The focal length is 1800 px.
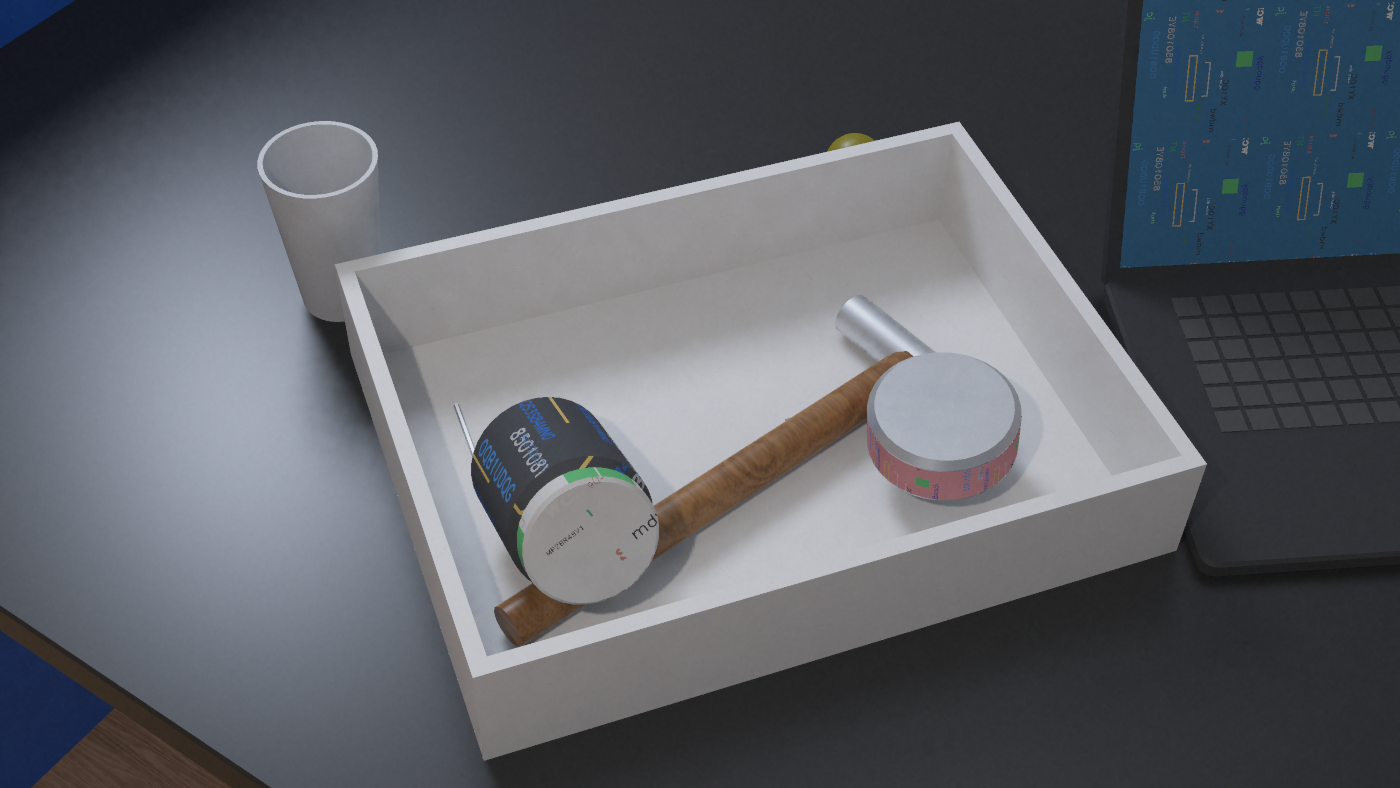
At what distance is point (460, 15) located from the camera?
1328 mm

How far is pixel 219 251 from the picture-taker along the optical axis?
115.3 cm

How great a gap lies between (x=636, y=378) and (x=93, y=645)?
342 millimetres

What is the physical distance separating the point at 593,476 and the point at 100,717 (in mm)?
1052

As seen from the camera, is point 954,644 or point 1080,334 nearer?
point 954,644

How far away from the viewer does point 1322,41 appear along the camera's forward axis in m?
1.077

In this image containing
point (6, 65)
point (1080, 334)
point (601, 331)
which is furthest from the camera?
point (6, 65)

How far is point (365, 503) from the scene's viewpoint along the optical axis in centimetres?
101.6

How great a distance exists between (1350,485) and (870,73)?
0.461m

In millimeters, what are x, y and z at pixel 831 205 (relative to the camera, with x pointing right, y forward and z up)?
(83, 1136, 119)

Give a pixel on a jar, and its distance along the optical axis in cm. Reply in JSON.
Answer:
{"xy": [565, 500], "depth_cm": 88.8}

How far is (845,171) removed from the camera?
1119 millimetres

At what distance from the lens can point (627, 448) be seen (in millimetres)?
1043

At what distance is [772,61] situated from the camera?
51.08 inches

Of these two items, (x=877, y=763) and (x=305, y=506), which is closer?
(x=877, y=763)

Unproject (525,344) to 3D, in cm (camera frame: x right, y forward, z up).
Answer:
(-10.7, 109.8, 3.0)

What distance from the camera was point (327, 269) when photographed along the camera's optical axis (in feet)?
3.520

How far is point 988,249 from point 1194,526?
0.224 meters
